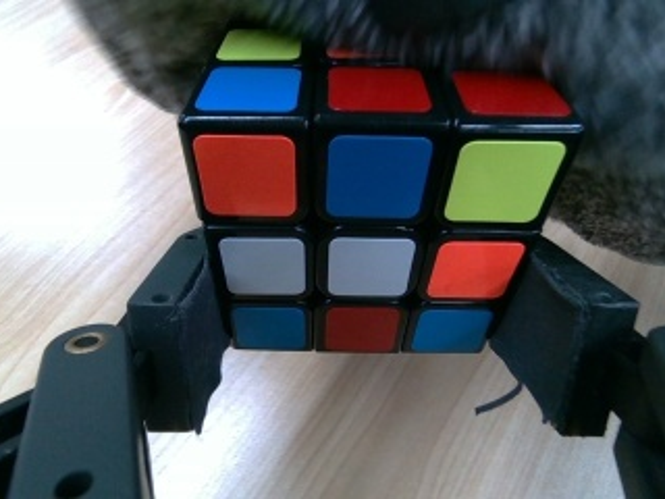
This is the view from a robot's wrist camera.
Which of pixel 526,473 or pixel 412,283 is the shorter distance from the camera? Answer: pixel 412,283
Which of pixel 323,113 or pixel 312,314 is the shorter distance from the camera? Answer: pixel 323,113
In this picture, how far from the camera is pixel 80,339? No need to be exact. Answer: approximately 7 centimeters
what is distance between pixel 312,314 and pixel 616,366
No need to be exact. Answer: approximately 5 centimeters
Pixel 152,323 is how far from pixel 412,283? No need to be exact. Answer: approximately 5 centimeters
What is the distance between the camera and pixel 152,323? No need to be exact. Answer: approximately 7 centimeters
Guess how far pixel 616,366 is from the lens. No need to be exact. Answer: approximately 7 centimeters
